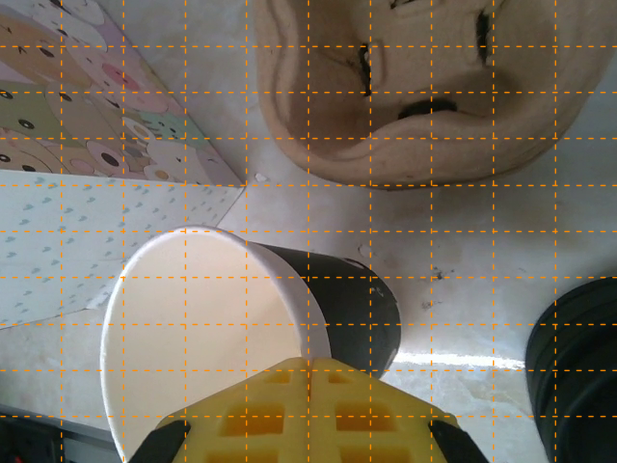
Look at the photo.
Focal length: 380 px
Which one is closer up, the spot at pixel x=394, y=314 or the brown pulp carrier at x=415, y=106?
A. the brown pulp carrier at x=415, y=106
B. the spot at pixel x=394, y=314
A.
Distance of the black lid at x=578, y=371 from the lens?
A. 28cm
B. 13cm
B.
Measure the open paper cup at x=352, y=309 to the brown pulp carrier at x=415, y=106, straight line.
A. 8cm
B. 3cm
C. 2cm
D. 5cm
A.
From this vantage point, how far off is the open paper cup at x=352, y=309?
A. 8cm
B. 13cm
B.
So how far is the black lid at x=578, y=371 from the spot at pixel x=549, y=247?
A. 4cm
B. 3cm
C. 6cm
C.
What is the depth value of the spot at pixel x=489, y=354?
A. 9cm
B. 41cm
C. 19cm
C.
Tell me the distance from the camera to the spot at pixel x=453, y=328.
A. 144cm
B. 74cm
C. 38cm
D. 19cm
D.
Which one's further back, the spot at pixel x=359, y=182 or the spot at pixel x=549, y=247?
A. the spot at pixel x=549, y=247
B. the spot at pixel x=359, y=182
A.
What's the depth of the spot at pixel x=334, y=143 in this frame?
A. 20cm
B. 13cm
B.
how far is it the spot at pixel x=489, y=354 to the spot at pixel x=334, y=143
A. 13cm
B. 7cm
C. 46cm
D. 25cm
A.
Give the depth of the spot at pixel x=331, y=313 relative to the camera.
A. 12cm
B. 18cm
A.
